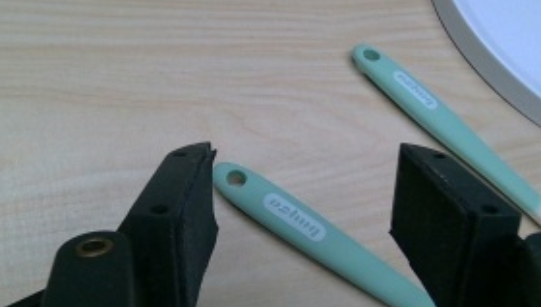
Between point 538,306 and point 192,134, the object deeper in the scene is point 192,134.
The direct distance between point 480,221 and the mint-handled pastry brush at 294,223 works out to 7.6 cm.
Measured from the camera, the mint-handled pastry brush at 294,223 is 14.5 cm away.
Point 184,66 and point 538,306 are 15.3 cm apart.
